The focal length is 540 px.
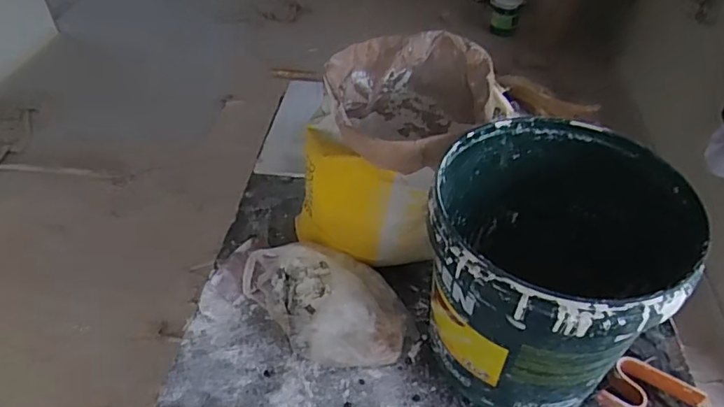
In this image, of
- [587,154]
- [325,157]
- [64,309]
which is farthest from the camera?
[64,309]

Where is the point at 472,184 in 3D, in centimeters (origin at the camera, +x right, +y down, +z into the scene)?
(16.3, -2.8, 79.0)

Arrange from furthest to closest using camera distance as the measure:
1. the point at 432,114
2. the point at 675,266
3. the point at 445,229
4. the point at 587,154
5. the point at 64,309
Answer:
the point at 64,309 → the point at 432,114 → the point at 587,154 → the point at 675,266 → the point at 445,229

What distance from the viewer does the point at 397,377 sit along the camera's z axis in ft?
2.664

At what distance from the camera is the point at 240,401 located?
0.781m

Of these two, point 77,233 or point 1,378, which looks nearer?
point 1,378

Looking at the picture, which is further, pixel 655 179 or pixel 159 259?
pixel 159 259

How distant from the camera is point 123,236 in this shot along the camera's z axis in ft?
6.972

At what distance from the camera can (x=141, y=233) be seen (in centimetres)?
213.1

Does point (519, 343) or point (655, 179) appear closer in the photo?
point (519, 343)

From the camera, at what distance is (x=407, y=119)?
104.1cm

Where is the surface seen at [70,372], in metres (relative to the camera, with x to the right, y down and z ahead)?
(-0.926, 0.537, 1.703)

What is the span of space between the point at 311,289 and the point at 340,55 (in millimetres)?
393

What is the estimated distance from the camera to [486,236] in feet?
2.869

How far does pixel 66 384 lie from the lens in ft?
5.451

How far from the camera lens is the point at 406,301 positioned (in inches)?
36.69

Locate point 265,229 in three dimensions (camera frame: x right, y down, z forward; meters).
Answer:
(-0.187, 0.051, 1.034)

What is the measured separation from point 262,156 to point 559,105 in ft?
2.418

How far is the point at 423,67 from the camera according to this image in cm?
93.9

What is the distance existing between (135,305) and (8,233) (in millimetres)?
685

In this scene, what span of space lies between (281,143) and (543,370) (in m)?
0.749

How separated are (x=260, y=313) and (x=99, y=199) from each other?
1.686m

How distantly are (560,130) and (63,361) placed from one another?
5.611ft
